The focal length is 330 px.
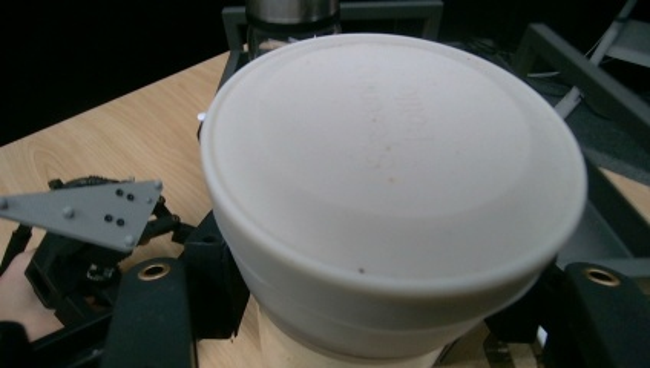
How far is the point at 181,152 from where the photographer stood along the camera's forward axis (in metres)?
0.410

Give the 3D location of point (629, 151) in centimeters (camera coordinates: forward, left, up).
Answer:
(150.3, -138.5, 14.9)

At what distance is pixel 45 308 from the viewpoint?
0.210 m

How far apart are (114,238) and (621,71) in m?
2.482

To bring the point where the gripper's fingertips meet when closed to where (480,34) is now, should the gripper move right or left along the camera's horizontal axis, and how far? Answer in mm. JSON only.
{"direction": "right", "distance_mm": 931}

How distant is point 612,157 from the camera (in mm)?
1477

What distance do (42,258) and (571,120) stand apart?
2.087m

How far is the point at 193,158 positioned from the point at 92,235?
0.738 ft

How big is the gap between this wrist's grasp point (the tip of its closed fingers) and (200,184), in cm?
29.6

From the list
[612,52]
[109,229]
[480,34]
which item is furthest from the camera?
[480,34]

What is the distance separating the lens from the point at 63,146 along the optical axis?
16.77 inches

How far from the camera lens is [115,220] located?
0.646 feet

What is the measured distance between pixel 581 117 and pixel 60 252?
2136 millimetres

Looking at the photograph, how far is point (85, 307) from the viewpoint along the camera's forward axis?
0.201 meters

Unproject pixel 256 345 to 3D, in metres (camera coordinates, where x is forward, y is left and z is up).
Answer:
(0.243, 0.049, -0.119)

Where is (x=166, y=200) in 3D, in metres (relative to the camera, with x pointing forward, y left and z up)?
(0.355, 0.169, -0.017)

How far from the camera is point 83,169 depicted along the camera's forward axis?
1.300 feet

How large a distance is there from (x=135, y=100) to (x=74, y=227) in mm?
380

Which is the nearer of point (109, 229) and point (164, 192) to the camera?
point (109, 229)

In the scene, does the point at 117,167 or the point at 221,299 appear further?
the point at 117,167

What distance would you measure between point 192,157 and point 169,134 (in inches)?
2.57

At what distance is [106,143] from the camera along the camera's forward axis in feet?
1.405

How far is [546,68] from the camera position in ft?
6.206

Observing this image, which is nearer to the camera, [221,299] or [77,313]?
[221,299]

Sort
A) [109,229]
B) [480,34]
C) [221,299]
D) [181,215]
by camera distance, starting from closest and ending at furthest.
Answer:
[221,299]
[109,229]
[181,215]
[480,34]

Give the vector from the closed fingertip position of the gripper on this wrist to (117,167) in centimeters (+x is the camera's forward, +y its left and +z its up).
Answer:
(28.3, 25.6, 2.5)

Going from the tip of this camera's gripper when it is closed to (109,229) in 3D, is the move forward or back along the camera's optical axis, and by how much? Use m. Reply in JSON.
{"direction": "forward", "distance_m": 0.080}
